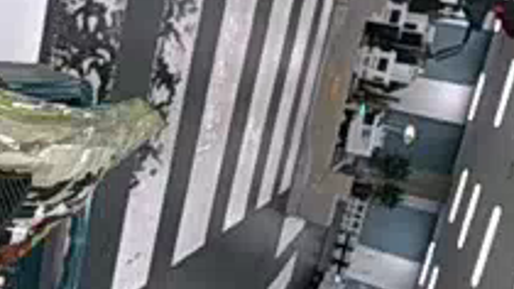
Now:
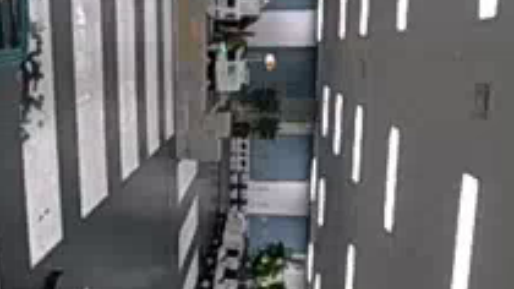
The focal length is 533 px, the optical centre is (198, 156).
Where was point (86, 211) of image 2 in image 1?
[177, 259]
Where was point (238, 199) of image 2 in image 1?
[340, 260]
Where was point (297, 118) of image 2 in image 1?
[424, 193]
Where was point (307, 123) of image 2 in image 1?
[434, 201]
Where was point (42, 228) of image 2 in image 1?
[128, 273]
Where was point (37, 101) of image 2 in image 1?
[156, 150]
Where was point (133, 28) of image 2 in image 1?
[272, 82]
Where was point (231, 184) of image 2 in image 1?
[336, 243]
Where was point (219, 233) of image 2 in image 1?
out of view
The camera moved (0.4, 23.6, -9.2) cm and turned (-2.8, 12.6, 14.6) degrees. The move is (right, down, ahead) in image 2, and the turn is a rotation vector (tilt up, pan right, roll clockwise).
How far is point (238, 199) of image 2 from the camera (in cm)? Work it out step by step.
Same point in image 1: (340, 260)
Lens distortion: small
With the camera's turn undone = (340, 260) rotated by (2.8, -12.6, -14.6) degrees = (237, 207)
Parallax in y = 207 - 199 = 8 px, too small to triangulate
Depth ≈ 1347.0 cm
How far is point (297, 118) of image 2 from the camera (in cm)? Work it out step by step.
Same point in image 1: (424, 193)
Lens distortion: small
With the camera's turn undone = (424, 193) rotated by (2.8, -12.6, -14.6) degrees = (295, 125)
Parallax in y = 125 - 118 = 7 px, too small to triangulate
Depth ≈ 1318.0 cm
